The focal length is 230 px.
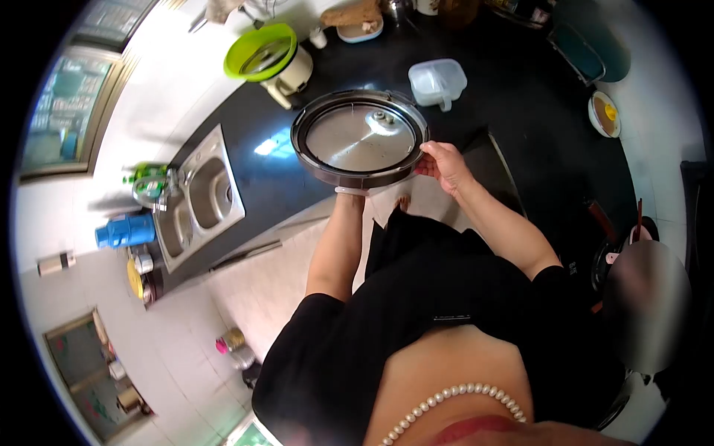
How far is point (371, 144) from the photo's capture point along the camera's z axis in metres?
0.432

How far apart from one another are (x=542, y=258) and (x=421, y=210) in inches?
40.20

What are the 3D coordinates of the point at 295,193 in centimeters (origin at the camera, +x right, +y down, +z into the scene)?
(-20.3, -9.6, 63.8)

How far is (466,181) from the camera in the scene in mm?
338

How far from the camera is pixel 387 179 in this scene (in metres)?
0.390

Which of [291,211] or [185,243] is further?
[185,243]

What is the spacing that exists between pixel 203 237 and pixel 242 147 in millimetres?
391

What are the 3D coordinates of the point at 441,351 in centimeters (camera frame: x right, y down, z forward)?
(6.7, 10.8, 16.8)

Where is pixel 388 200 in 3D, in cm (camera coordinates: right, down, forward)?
(13.2, -15.1, 130.0)

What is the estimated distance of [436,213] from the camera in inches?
49.52

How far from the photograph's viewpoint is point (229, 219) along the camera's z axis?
714 millimetres

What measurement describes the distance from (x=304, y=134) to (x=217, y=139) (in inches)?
21.24

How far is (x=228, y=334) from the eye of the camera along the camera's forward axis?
1.562m

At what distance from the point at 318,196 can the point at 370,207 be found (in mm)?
706

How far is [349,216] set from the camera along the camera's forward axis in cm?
42.8

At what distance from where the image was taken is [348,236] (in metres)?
0.412

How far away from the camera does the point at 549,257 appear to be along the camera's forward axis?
25.4 cm

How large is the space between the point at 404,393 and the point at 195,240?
0.967 m

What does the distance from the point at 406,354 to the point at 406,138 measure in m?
0.396
